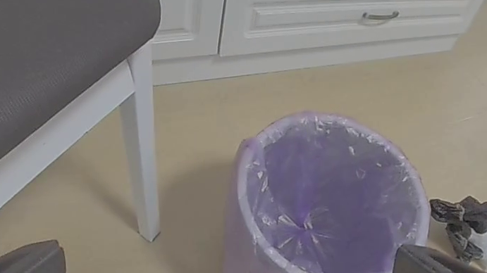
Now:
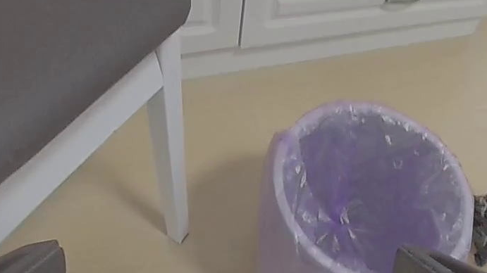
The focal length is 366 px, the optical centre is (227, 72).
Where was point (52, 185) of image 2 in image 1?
[27, 179]
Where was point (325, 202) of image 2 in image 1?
[290, 207]
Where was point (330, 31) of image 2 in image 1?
[307, 43]
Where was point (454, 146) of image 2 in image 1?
[423, 159]
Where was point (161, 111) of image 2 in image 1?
[132, 116]
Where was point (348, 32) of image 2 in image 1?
[325, 44]
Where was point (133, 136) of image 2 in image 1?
[111, 137]
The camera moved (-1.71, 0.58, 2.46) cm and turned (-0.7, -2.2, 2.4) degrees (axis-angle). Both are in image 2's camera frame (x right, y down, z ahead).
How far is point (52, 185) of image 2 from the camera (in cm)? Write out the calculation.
In image 1: (27, 179)
Lens distortion: too large to triangulate
Depth by eye ≈ 21.6 cm
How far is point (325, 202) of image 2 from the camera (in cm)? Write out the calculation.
In image 1: (290, 207)
Lens distortion: too large to triangulate
Depth by eye ≈ 46.6 cm
